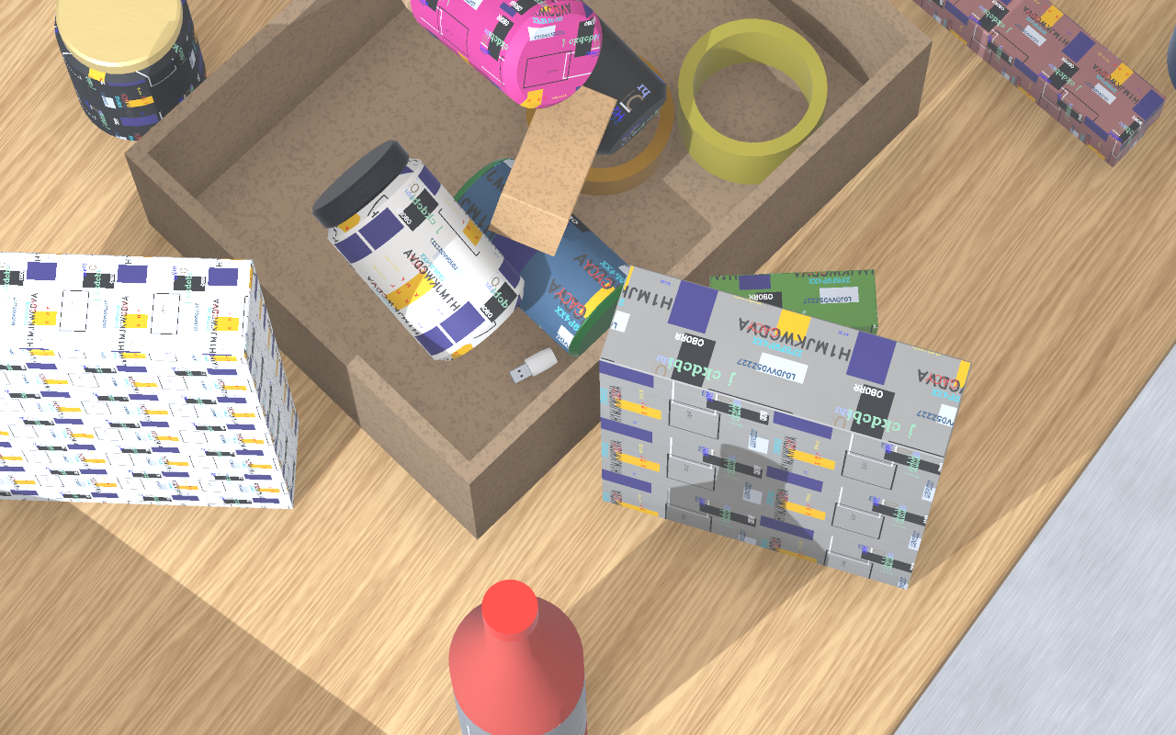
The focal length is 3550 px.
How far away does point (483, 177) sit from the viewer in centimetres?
221.3

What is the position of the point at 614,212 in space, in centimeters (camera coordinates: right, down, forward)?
(1.7, -9.9, 227.5)

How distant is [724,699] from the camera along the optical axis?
2175 millimetres

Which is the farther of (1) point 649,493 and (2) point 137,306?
(1) point 649,493

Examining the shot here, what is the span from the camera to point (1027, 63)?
226.7cm

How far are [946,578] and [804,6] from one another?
380 millimetres

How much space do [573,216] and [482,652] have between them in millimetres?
375

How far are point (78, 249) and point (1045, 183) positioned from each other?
24.48 inches

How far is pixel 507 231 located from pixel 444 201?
0.155ft

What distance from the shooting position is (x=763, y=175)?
2268mm

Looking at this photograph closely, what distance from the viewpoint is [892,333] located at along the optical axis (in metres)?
2.250

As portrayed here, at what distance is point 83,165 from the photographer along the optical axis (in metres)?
2.292

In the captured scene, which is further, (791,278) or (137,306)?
(791,278)

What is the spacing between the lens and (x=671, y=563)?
2.203 metres

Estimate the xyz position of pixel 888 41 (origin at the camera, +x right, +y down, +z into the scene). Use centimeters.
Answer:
(18.7, -20.3, 221.1)

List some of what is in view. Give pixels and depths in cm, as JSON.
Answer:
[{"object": "plug", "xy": [534, 365], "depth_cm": 223.0}, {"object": "box", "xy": [551, 170], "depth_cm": 214.9}]

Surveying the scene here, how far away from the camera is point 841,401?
6.388 ft

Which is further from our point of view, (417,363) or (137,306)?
(417,363)
